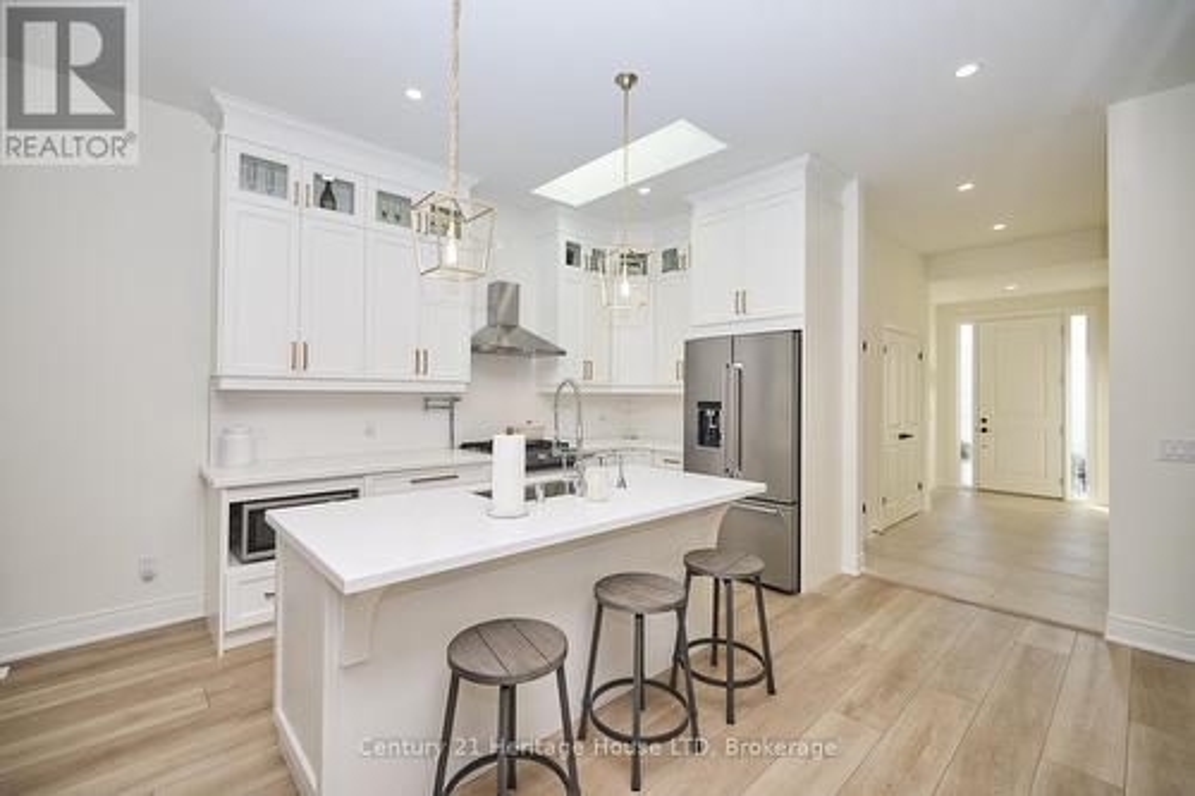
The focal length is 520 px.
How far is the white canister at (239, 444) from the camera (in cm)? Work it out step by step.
Opposite edges: (236, 425), (236, 467)
Physical span ≈ 24.1 cm
Apparent span = 467 - 425 = 42 px
Distance from the camera = focal length · physical span / apparent span = 520 · 24.1 / 42 = 298.4 cm
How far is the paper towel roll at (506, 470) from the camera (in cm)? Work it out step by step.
Opposite edges: (509, 433), (507, 517)
Physical span ≈ 29.1 cm
Apparent span = √((509 - 507)² + (517 - 433)²) = 84 px
Distance from the camera = focal length · physical span / apparent span = 520 · 29.1 / 84 = 180.1 cm
